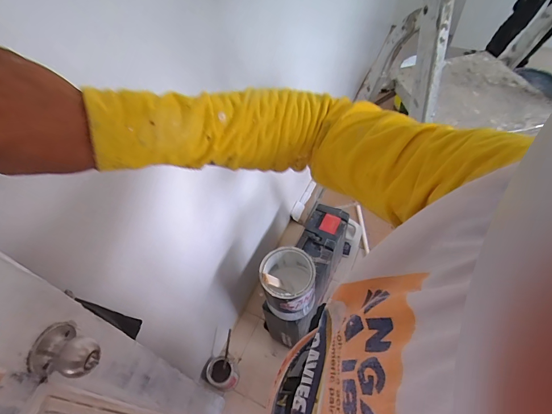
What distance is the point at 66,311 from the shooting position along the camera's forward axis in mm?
461

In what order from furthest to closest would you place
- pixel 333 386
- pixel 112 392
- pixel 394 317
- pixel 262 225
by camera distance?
pixel 262 225, pixel 112 392, pixel 333 386, pixel 394 317

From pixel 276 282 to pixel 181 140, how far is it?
0.815m

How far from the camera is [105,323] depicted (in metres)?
0.546

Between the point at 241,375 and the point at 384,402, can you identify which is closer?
the point at 384,402

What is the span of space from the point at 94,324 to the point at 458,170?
21.30 inches

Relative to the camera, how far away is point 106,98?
0.255m

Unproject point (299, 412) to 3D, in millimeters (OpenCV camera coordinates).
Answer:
(24, 208, 337)

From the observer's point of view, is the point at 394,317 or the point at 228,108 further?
the point at 228,108

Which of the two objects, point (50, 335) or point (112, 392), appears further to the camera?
point (112, 392)

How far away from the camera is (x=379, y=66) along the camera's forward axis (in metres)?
0.679

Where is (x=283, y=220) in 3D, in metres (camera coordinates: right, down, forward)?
(0.041, 0.076, 1.820)

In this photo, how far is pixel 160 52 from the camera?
42.75 inches

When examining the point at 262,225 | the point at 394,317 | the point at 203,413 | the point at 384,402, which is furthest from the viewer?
the point at 262,225

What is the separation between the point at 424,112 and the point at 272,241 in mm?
1364

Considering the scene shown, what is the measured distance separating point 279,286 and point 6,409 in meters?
0.744

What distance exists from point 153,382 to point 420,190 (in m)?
0.723

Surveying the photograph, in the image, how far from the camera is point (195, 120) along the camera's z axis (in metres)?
0.293

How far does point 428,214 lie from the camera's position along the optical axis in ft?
0.842

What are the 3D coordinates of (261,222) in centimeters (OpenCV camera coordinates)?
(-7.9, 8.3, 177.3)

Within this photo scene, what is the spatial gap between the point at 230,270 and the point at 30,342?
1086mm

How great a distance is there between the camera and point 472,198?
0.228 metres

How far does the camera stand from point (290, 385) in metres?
0.381
